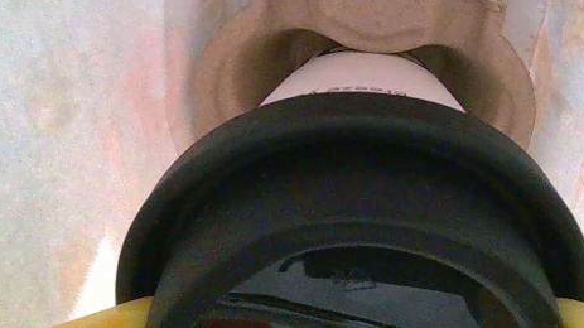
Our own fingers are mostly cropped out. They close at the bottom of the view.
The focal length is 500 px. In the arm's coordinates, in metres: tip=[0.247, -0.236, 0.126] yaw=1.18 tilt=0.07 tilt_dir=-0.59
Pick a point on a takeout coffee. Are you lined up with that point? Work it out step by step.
Takeout coffee: at (356, 254)
Where the gripper would land: (355, 323)
Offset right in the picture ≈ 0.001 m
Offset up in the picture ≈ 0.026 m
Picture right, in the arm's axes = (cos(yaw), sin(yaw)) = (cos(1.18), sin(1.18)) = (0.381, 0.925)
Picture up, in the arm's axes = (-sin(yaw), cos(yaw)) = (-0.925, 0.381)
Move = offset right × picture right + offset up × picture up = 0.001 × (0.381, 0.925) + 0.026 × (-0.925, 0.381) = (-0.024, 0.011) m
New position = tip + move = (0.247, -0.236) + (-0.024, 0.011) = (0.223, -0.225) m
Length of the move = √((-0.024)² + 0.011²) = 0.026 m
Lined up (within 0.02 m)? 0.026 ≥ 0.02, so no
